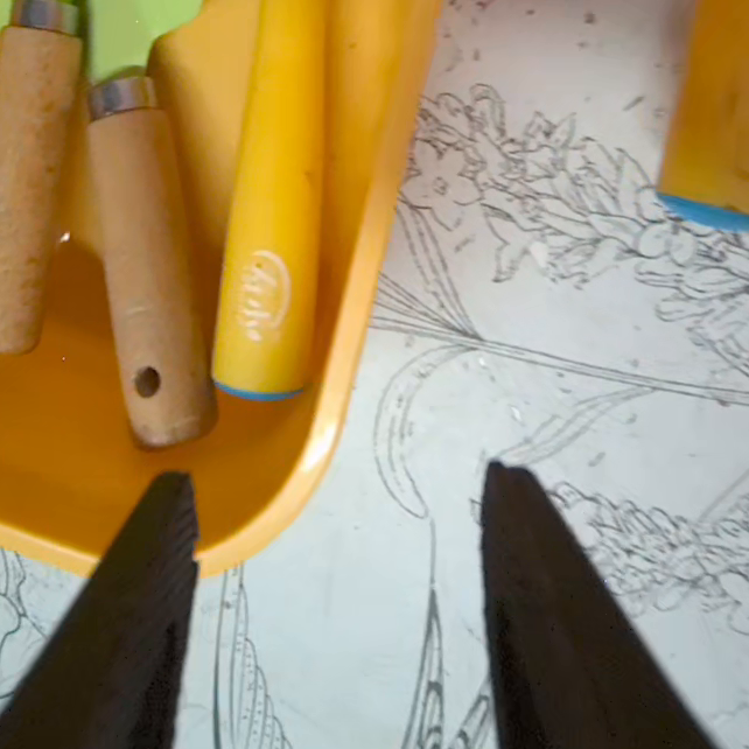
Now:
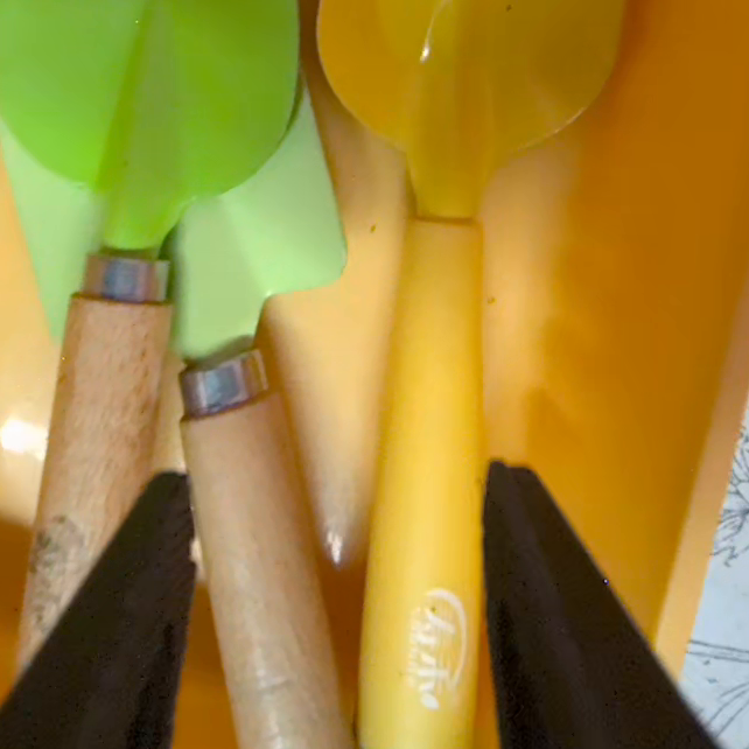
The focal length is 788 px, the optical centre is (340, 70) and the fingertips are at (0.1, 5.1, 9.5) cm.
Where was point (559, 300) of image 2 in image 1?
[398, 36]
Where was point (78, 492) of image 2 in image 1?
out of view
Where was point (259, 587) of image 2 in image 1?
[129, 243]
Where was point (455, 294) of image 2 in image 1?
[293, 23]
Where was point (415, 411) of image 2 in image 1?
[256, 114]
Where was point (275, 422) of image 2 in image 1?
[157, 129]
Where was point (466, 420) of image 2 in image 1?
[300, 126]
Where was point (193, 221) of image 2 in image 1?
out of view
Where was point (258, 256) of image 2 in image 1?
[147, 3]
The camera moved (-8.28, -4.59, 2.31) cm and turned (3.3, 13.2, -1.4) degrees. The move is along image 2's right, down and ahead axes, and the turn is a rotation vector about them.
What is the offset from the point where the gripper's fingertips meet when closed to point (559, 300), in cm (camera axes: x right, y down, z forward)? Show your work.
Same point in image 1: (398, 36)
Lens distortion: small
With the camera's turn undone = (398, 36) rotated by (-3.3, -13.2, 1.4) degrees = (216, 81)
Shift in x = 216 - 559 = -343 px
Pixels from centre = 216 - 340 = -124 px
Depth = (focal length · move right - pixels from centre · move ahead) / shift = (788 · (-8.28) - (-124) · 2.31) / (-343) = (-6524.64 - (-286.44)) / (-343) = -6238.2 / (-343) = 18.2 cm
Right of the camera ≈ 5.1 cm
Down from the camera ≈ 5.0 cm
Offset = (right, down, depth) - fingertips = (5.1, 5.0, 18.2) - (0.1, 5.1, 9.5) = (5.0, -0.1, 8.7) cm
Between the fingers? no
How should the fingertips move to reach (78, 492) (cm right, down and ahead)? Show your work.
Same point in image 1: out of view, so can't triangulate
Depth by eye ≈ 15.1 cm
Right of the camera ≈ -5.0 cm
Down from the camera ≈ 7.6 cm
Offset = (right, down, depth) - fingertips = (-5.0, 7.6, 15.1) - (0.1, 5.1, 9.5) = (-5.1, 2.5, 5.6) cm
Between the fingers? no
